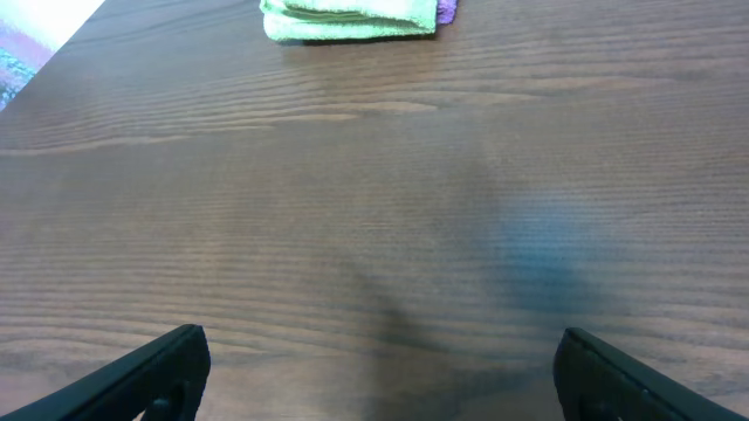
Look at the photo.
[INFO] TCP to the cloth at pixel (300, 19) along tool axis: 12.6 inches
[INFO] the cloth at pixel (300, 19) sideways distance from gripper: left by 2.8 inches
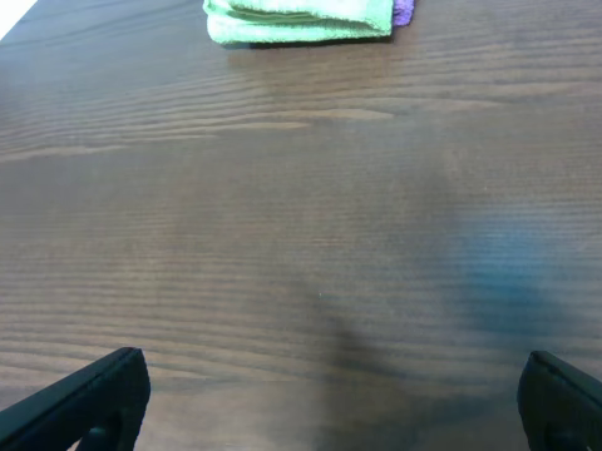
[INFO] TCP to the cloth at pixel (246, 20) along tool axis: 12.6 inches
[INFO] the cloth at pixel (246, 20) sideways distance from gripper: left by 2.8 inches
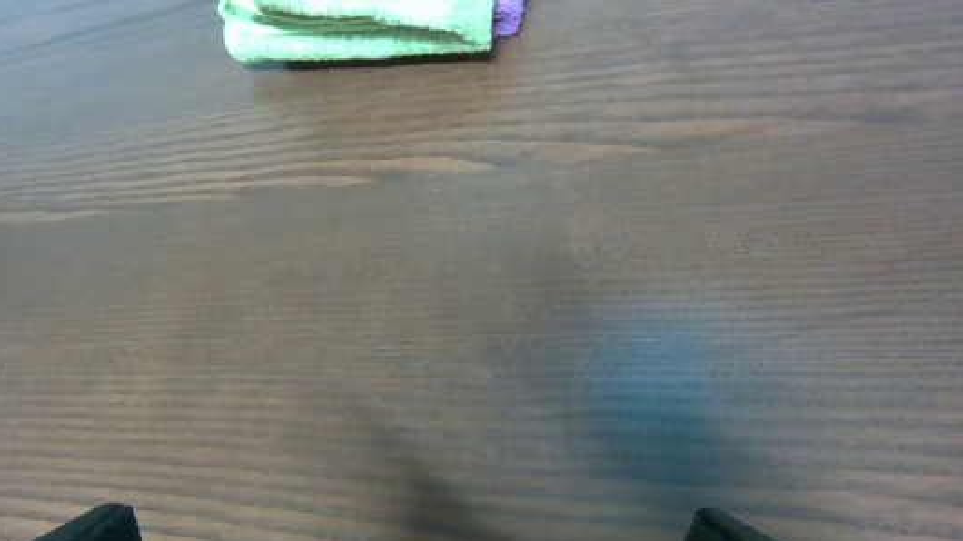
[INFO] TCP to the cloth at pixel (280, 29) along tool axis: 12.6 inches
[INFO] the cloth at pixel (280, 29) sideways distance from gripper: left by 2.9 inches
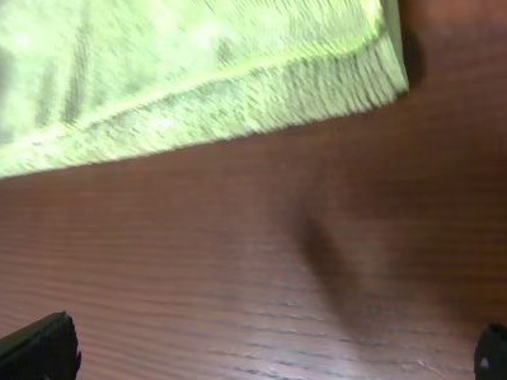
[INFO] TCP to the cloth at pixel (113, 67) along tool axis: 4.7 inches
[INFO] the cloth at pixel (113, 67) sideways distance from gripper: left by 2.8 inches
